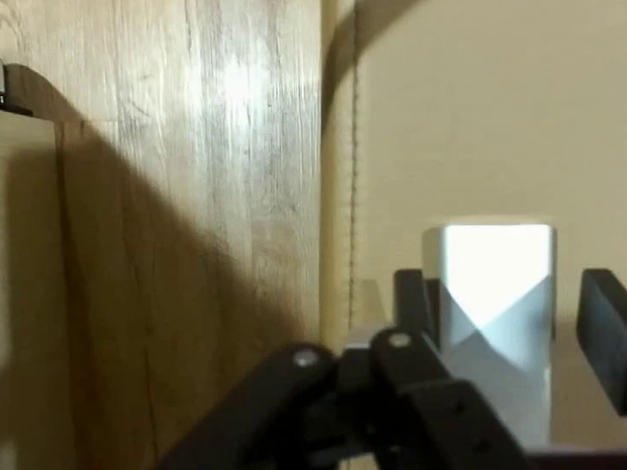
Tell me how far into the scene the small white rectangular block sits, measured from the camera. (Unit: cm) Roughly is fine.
16 cm
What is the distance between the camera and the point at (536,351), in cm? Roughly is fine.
16 cm
